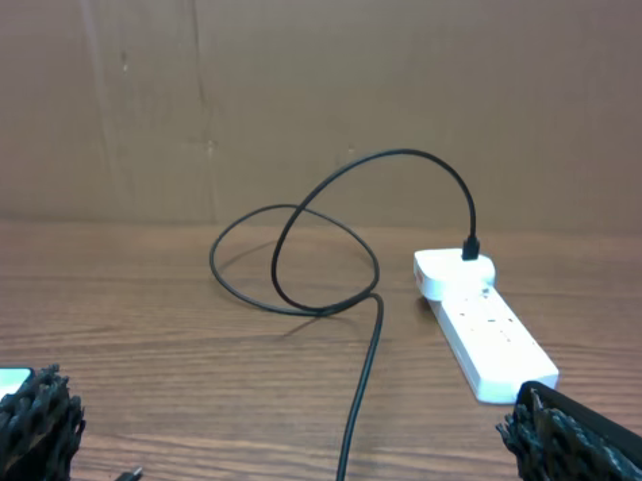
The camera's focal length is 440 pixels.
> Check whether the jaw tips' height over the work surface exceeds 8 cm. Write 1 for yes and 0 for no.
1.
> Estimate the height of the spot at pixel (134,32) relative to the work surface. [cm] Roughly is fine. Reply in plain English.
Relative to the work surface, the height of the spot at pixel (134,32) is 26 cm.
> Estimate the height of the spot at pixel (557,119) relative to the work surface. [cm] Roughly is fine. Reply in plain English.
Relative to the work surface, the height of the spot at pixel (557,119) is 15 cm.
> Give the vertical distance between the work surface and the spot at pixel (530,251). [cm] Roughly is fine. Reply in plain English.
Measured up from the work surface, the spot at pixel (530,251) is at 0 cm.
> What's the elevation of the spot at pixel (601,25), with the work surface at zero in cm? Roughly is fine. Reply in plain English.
The spot at pixel (601,25) is 26 cm above the work surface.
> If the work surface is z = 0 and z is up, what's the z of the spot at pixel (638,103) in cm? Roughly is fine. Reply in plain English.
Measured up from the work surface, the spot at pixel (638,103) is at 17 cm.
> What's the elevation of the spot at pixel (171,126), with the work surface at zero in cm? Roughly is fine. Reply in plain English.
Measured up from the work surface, the spot at pixel (171,126) is at 14 cm.
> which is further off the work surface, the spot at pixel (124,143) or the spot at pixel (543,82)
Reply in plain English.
The one that's higher is the spot at pixel (543,82).
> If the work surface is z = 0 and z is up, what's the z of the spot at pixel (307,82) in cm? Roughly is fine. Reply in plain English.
Measured up from the work surface, the spot at pixel (307,82) is at 20 cm.
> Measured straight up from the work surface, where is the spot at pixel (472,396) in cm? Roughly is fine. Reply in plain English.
Relative to the work surface, the height of the spot at pixel (472,396) is 0 cm.
